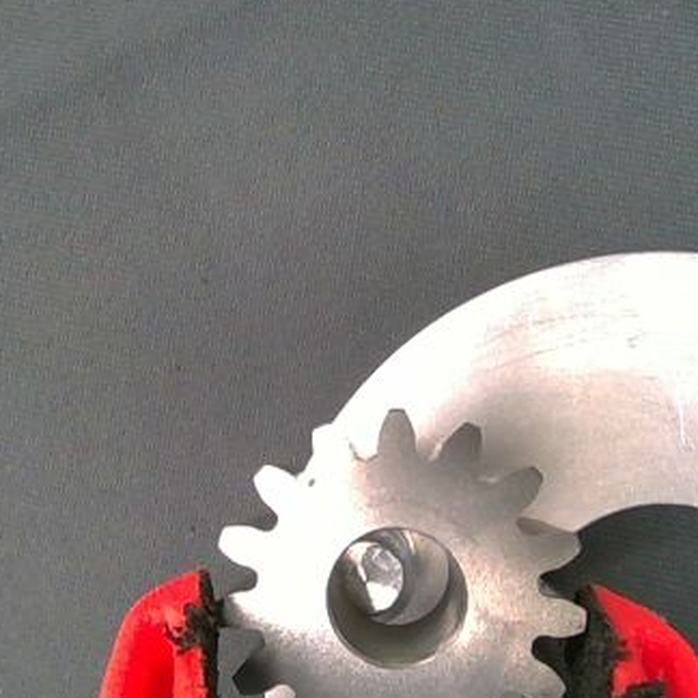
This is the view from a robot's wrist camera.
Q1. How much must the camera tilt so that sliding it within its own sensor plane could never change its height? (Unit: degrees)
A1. 6

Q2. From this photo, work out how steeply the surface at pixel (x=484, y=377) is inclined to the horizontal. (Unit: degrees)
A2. 2

